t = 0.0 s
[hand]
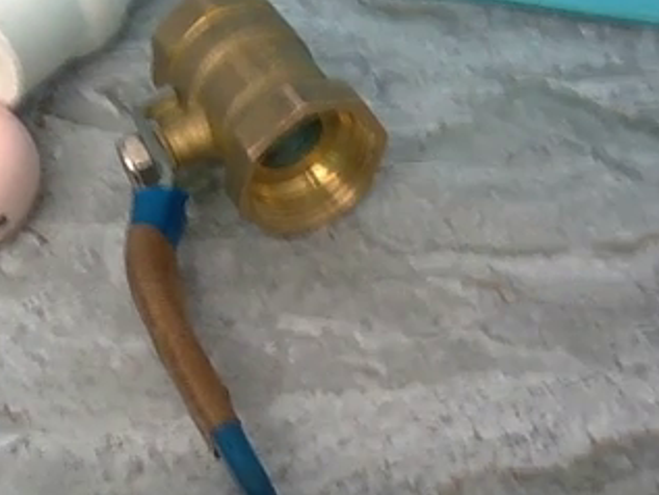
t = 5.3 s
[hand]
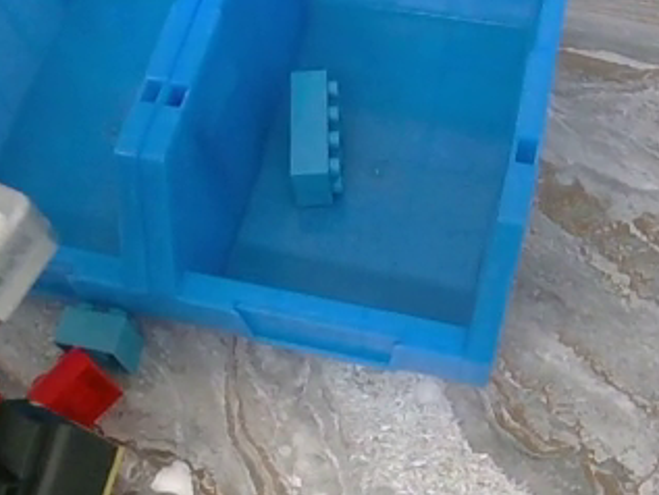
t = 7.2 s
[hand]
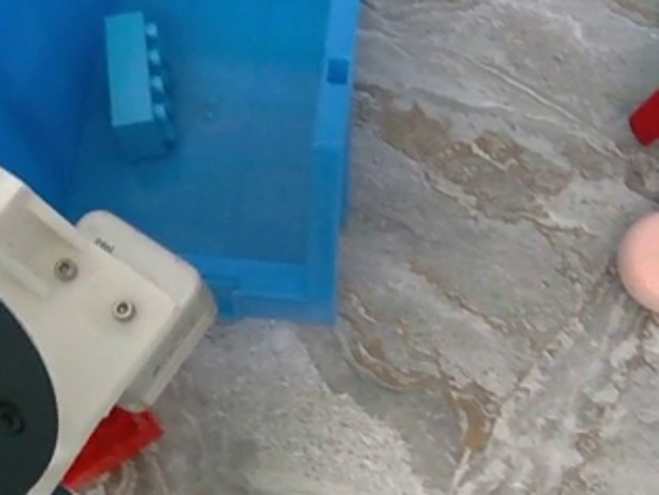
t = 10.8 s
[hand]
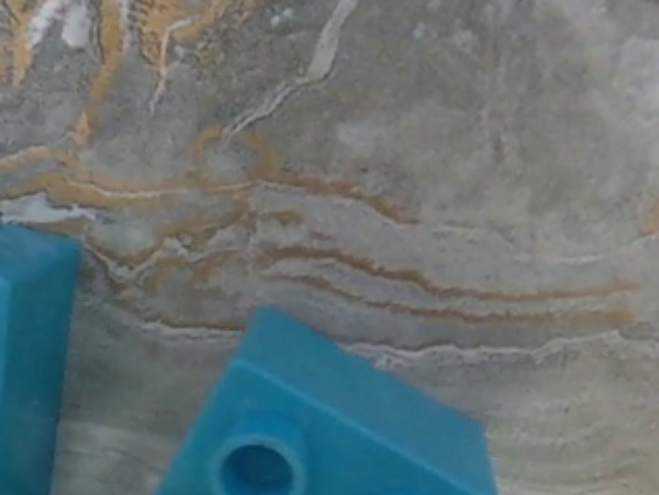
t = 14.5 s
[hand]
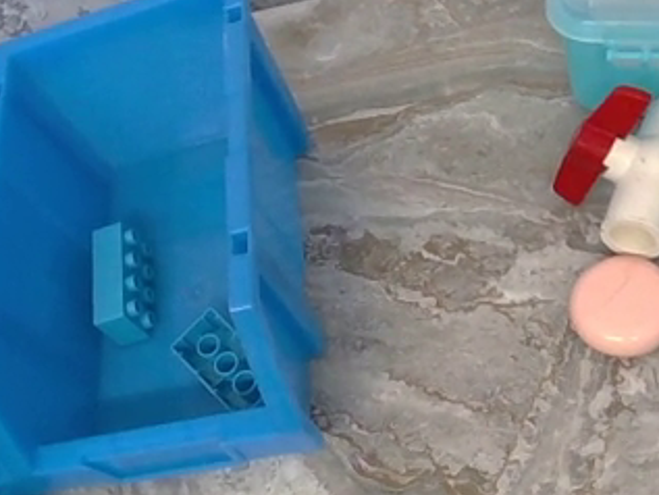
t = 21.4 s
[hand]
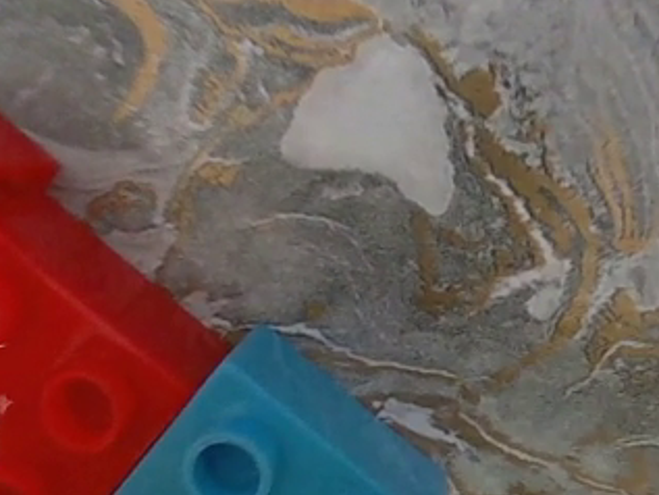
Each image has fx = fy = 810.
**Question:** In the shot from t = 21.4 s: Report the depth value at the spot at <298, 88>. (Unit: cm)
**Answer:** 9.9 cm

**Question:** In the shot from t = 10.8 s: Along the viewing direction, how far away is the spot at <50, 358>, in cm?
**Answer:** 9.4 cm

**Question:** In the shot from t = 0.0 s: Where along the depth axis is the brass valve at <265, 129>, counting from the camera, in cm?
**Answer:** 17.6 cm

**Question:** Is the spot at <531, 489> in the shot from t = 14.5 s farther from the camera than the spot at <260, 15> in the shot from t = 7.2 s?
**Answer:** no

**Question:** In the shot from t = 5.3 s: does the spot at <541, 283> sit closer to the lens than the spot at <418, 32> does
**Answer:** yes

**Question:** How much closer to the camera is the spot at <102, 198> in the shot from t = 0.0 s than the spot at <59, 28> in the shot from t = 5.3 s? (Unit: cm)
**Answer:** 29.8 cm

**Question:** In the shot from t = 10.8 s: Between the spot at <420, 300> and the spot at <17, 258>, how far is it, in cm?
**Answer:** 4.5 cm

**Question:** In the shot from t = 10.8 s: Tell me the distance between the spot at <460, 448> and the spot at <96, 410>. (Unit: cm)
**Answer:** 4.6 cm

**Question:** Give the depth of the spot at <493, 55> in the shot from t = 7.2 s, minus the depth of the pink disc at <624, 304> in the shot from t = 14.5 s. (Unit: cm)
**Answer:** 5.7 cm

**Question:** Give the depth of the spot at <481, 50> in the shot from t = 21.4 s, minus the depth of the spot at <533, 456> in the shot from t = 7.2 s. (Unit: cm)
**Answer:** -25.1 cm

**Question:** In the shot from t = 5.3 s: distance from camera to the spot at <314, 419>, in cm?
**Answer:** 38.4 cm

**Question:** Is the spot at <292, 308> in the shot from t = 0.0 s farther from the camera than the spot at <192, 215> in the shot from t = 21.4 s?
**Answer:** yes

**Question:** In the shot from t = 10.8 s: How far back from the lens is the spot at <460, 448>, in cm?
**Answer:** 8.9 cm

